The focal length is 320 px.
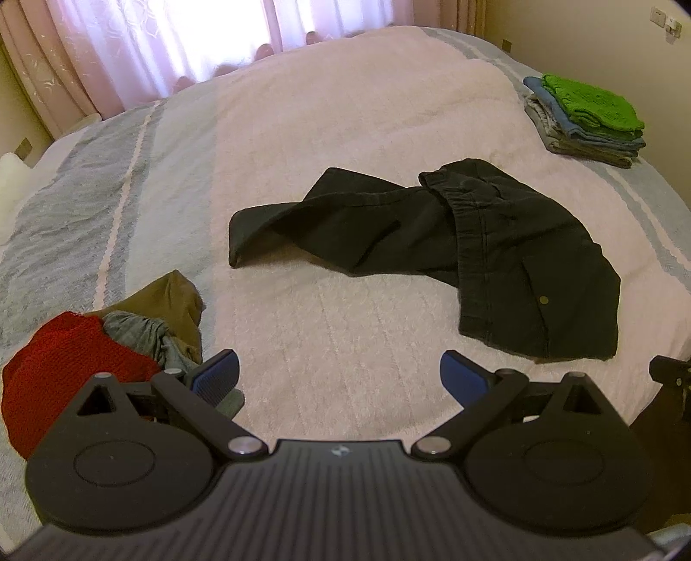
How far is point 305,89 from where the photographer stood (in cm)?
85.6

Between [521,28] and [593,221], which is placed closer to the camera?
[593,221]

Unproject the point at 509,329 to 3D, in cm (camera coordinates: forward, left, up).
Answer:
(39.7, -23.1, -7.7)

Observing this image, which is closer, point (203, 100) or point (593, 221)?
point (593, 221)

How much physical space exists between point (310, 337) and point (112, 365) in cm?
28.7

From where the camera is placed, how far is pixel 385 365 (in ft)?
1.339

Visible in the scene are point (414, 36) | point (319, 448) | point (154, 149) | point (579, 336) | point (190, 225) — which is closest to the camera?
point (319, 448)

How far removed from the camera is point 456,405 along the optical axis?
36.7 centimetres

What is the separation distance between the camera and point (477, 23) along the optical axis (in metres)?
1.565

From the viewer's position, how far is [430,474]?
5.1 centimetres

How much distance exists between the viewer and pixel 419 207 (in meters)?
0.530

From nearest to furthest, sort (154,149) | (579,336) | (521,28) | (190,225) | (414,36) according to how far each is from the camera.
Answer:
(579,336)
(190,225)
(154,149)
(414,36)
(521,28)

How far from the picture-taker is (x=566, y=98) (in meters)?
0.549

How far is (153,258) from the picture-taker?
1.843 feet

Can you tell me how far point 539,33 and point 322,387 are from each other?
2.332 m

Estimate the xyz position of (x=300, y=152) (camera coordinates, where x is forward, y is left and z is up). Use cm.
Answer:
(68.2, 9.0, 26.7)

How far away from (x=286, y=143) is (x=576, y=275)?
0.652 meters

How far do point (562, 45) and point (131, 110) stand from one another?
7.527ft

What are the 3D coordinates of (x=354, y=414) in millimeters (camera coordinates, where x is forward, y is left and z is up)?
(378, -16, -177)

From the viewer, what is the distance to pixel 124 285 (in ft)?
1.756

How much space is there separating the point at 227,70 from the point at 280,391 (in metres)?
1.729

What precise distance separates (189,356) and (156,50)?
65.12 inches

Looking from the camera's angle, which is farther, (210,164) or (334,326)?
(210,164)
